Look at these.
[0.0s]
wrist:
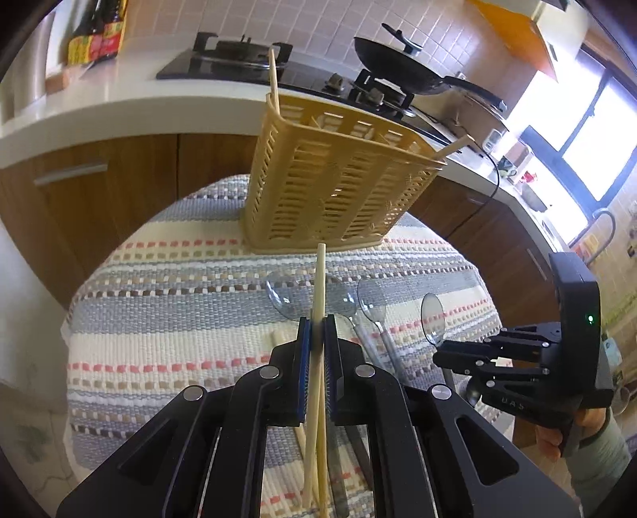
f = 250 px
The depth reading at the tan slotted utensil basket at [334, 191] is 8.2 inches.
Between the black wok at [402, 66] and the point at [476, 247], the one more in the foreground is the black wok at [402, 66].
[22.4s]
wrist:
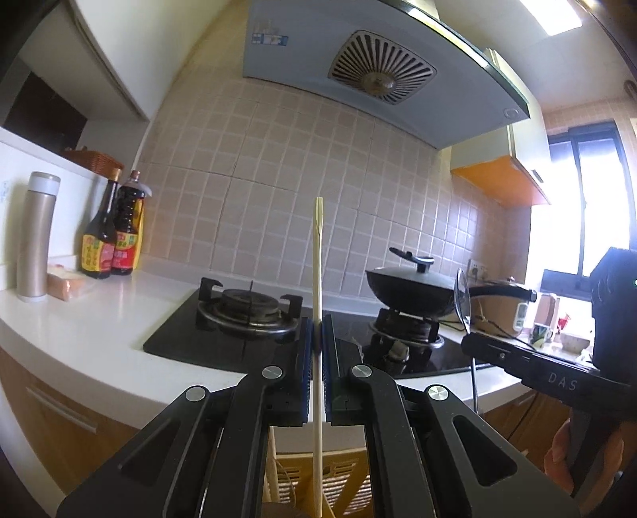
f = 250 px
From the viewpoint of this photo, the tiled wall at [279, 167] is 30.3 inches away.
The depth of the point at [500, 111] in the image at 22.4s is 20.9 inches.
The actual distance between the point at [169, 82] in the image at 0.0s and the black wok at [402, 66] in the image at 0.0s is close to 20.9 inches.
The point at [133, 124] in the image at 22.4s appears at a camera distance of 22.4 inches.
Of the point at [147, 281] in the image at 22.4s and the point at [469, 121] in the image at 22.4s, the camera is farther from the point at [469, 121] in the image at 22.4s.
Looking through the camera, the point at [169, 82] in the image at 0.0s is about 8.3 inches away.
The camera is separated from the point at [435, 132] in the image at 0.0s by 22.7 inches.
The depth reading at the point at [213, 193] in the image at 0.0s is 10.9 inches.
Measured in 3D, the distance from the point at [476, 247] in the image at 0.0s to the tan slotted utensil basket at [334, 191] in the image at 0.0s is 37.4 inches.
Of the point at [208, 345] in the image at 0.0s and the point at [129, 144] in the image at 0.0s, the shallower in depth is the point at [208, 345] in the image at 0.0s.
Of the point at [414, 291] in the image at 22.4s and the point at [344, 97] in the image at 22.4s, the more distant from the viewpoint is the point at [344, 97] in the image at 22.4s.
